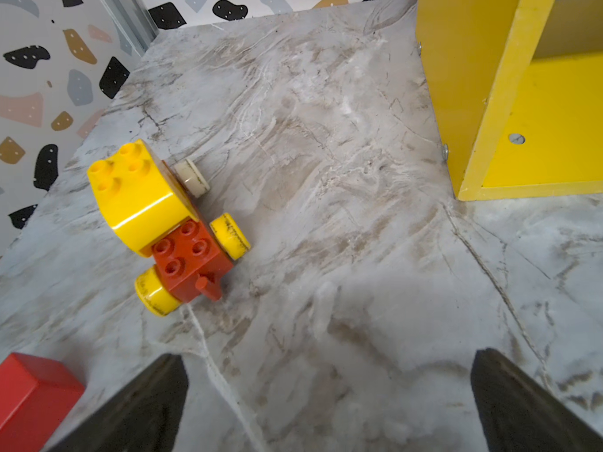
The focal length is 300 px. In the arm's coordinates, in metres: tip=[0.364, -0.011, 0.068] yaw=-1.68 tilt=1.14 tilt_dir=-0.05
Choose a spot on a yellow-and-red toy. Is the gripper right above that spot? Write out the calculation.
Yellow-and-red toy: at (144, 193)
Spot straight below the gripper: (347, 392)
Gap right in the image ≈ -0.092 m
Gap up in the image ≈ 0.073 m
Image right, in the arm's axes = (cos(yaw), sin(yaw)) = (cos(-1.68), sin(-1.68)) = (-0.109, -0.994)
Image up, in the arm's axes = (-sin(yaw), cos(yaw)) = (0.994, -0.109)
Move = gap right * image right + gap up * image up = -0.092 * (-0.109, -0.994) + 0.073 * (0.994, -0.109) = (0.083, 0.083) m
Goal = tip + move = (0.364, -0.011) + (0.083, 0.083) = (0.447, 0.072) m
Length of the move = sqrt(0.083^2 + 0.083^2) = 0.117 m
Lined up (within 0.02 m)? 0.117 >= 0.02, so no
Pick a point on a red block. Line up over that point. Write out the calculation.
Red block: at (191, 261)
Spot straight below the gripper: (347, 392)
Gap right in the image ≈ -0.080 m
Gap up in the image ≈ 0.056 m
Image right, in the arm's axes = (cos(yaw), sin(yaw)) = (cos(-1.68), sin(-1.68)) = (-0.109, -0.994)
Image up, in the arm's axes = (-sin(yaw), cos(yaw)) = (0.994, -0.109)
Move = gap right * image right + gap up * image up = -0.080 * (-0.109, -0.994) + 0.056 * (0.994, -0.109) = (0.064, 0.073) m
Goal = tip + move = (0.364, -0.011) + (0.064, 0.073) = (0.428, 0.062) m
Length of the move = sqrt(0.064^2 + 0.073^2) = 0.097 m
Already lined up (within 0.02 m)? 0.097 >= 0.02, so no
